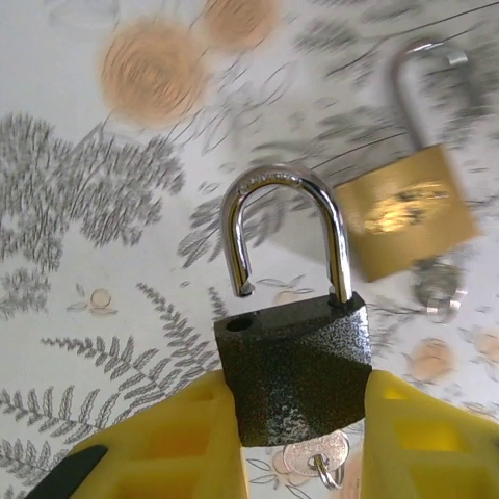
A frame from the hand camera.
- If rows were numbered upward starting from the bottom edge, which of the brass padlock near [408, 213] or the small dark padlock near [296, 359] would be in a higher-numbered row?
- The brass padlock.
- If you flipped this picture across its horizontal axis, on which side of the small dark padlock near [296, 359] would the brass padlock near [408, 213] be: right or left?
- Right.
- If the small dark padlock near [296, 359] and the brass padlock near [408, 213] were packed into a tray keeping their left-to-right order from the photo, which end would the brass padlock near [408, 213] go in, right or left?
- Right.
